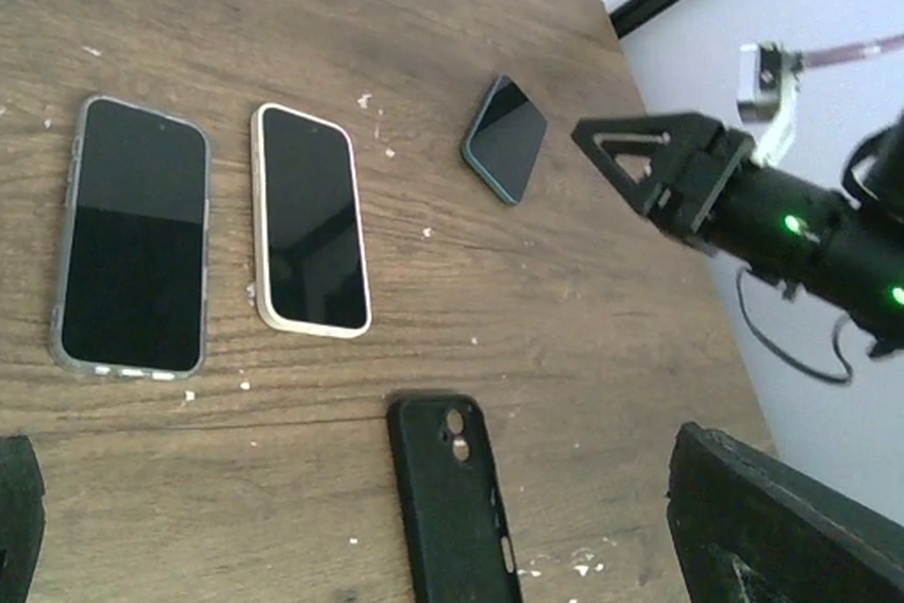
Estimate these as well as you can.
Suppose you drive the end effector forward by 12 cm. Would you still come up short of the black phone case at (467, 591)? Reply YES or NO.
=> YES
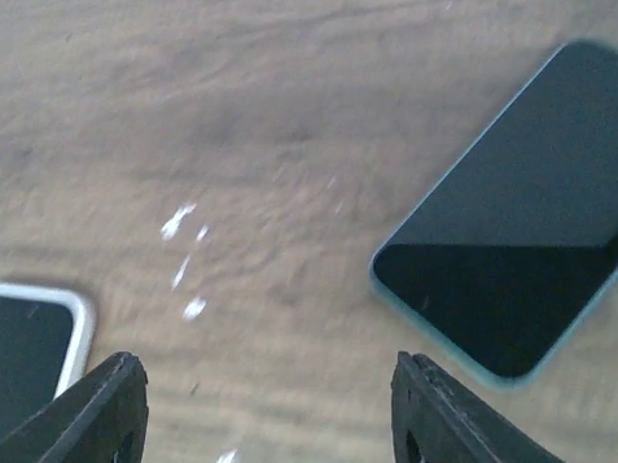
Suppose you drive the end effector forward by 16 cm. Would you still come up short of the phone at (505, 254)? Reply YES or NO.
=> NO
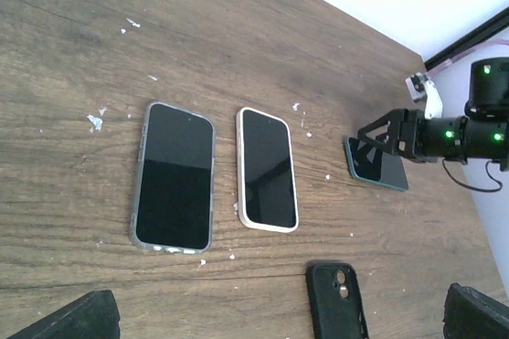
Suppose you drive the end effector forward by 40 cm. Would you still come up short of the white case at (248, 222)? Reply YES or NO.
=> NO
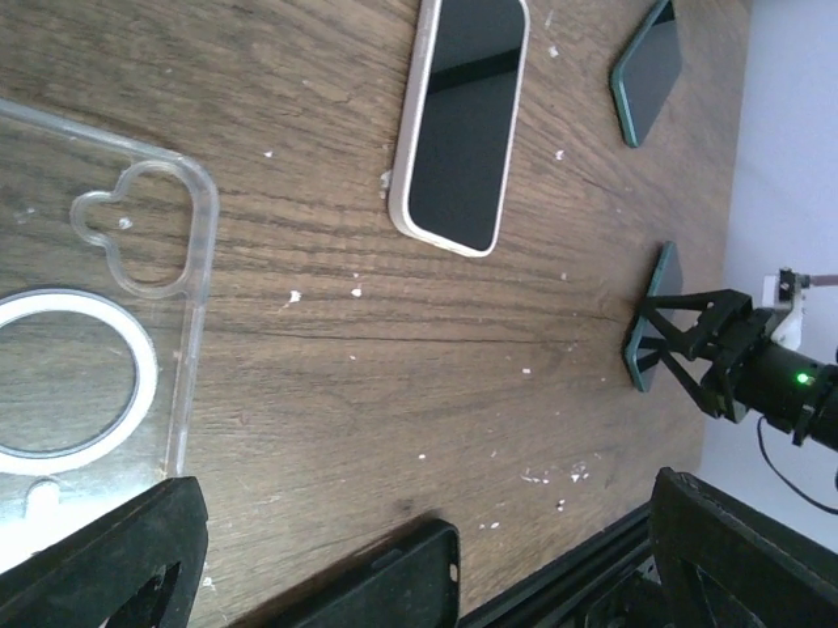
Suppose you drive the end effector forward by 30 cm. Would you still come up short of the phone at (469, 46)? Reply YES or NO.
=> NO
